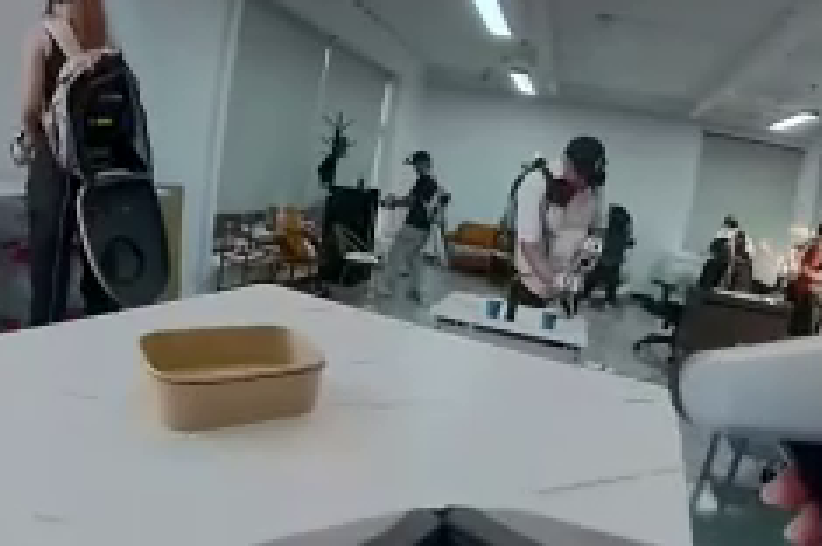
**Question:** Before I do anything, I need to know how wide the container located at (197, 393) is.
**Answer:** 0.142 metres wide.

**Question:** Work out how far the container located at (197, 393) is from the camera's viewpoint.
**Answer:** Its depth is about 0.404 metres.

